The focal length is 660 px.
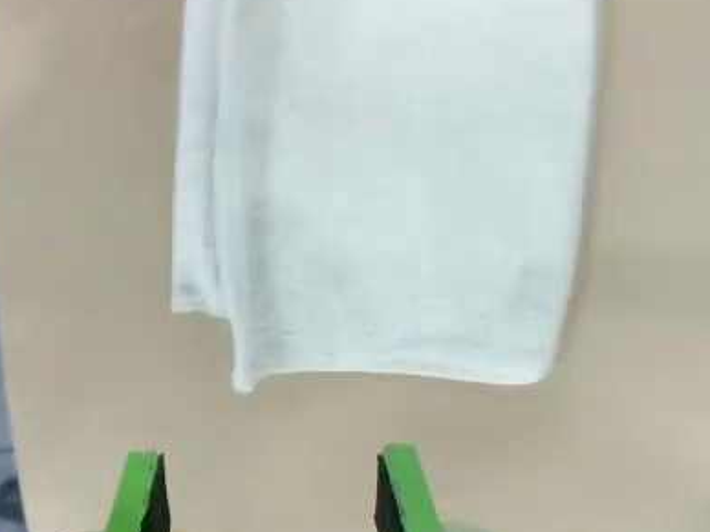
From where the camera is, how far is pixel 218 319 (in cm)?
30.6

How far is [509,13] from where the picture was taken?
0.254m

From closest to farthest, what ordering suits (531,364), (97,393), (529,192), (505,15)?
(505,15)
(529,192)
(531,364)
(97,393)

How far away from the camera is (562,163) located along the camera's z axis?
270 mm

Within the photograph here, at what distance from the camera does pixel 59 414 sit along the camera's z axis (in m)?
0.331

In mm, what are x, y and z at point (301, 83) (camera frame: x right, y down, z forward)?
(-21, -77, 271)

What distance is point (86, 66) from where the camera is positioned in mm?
277

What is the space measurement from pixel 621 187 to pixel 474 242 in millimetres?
69

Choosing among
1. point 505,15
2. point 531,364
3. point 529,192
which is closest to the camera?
point 505,15

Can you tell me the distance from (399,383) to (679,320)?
0.136 meters

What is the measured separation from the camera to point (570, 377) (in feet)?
0.976

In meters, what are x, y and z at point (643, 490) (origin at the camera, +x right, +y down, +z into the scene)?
(0.153, 0.113, 0.311)

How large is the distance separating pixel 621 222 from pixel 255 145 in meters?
0.162

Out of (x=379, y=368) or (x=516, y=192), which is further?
(x=379, y=368)

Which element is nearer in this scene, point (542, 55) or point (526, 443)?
point (542, 55)

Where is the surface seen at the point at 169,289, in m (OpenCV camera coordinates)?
(-0.087, 0.011, 0.304)

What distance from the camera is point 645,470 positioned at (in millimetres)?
307

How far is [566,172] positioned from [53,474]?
0.317 meters

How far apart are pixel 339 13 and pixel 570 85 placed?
99mm

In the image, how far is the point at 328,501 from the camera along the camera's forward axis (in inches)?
12.96

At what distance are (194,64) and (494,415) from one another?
21.1cm

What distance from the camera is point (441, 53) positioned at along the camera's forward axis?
0.859ft

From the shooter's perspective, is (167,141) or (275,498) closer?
(167,141)
